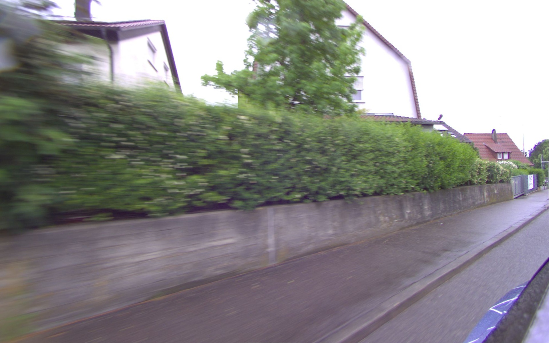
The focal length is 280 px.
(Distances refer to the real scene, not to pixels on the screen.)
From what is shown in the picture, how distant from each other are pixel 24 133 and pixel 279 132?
296cm

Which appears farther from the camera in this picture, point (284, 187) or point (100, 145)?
point (284, 187)

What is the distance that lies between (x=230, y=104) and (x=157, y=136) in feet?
3.55

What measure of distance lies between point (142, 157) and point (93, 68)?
99 cm

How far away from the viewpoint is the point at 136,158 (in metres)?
3.08

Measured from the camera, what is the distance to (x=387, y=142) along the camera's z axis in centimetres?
584

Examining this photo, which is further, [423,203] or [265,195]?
[423,203]

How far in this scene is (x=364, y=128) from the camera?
5.73m

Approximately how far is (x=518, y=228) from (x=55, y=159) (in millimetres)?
9535

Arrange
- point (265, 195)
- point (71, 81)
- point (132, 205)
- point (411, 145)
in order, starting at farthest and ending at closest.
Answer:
point (411, 145)
point (265, 195)
point (132, 205)
point (71, 81)

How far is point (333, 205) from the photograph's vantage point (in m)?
5.27

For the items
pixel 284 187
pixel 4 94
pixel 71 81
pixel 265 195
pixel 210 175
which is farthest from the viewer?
pixel 284 187

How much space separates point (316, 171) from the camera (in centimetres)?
499

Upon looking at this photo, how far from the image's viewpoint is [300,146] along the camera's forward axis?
15.2 feet

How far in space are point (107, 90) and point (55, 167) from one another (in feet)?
2.84

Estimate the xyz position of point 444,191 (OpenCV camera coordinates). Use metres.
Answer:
(5.46, 0.70, 8.92)

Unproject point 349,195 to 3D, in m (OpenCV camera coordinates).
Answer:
(1.53, 0.51, 5.53)

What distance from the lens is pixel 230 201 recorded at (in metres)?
4.11

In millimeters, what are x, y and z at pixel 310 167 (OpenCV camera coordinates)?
(683, -20, 4831)

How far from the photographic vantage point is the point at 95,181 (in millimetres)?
2817

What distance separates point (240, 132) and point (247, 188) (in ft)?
2.62

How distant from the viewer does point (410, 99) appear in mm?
15472

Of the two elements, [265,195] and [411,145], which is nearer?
[265,195]
